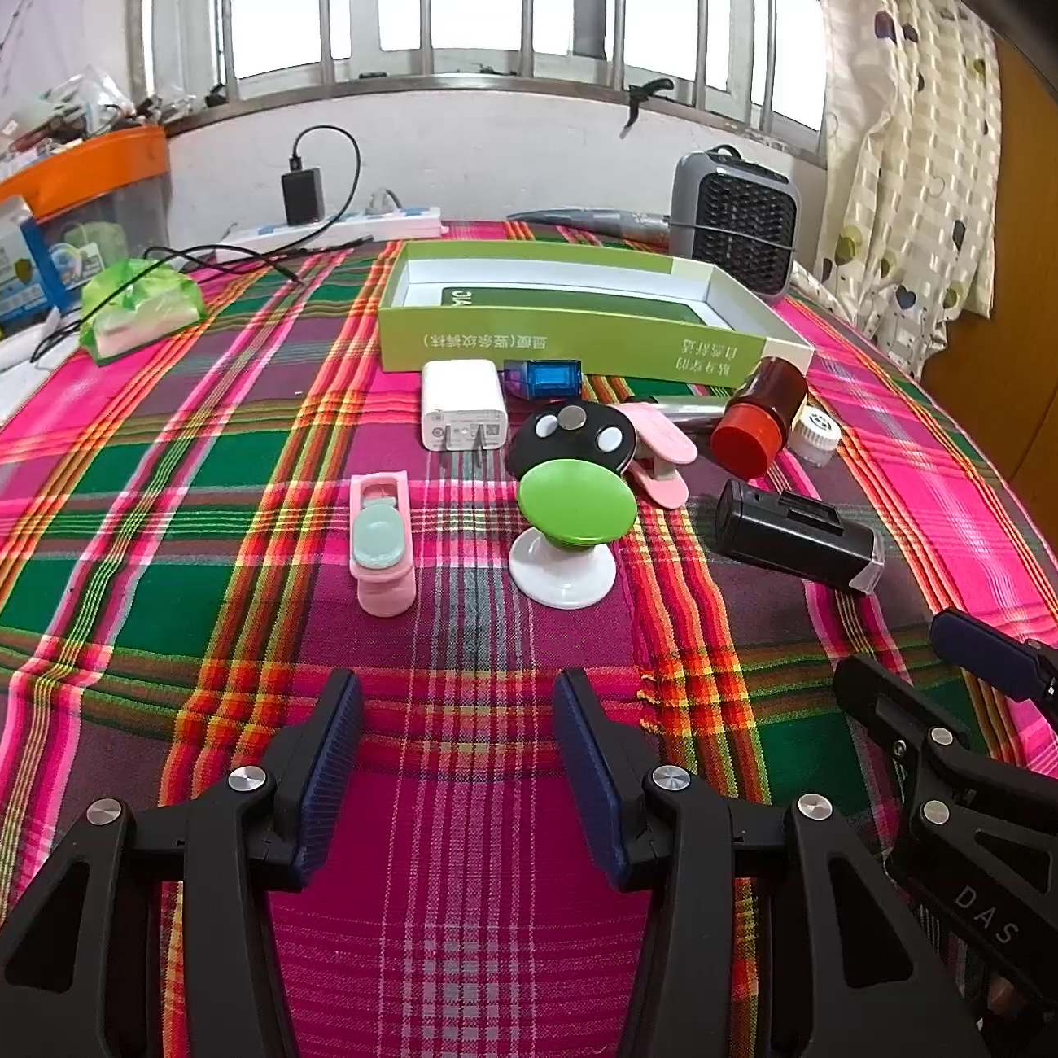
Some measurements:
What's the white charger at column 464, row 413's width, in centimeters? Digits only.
3.1
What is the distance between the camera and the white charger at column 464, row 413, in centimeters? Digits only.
18.1
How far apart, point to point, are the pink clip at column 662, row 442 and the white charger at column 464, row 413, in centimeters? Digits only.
7.3
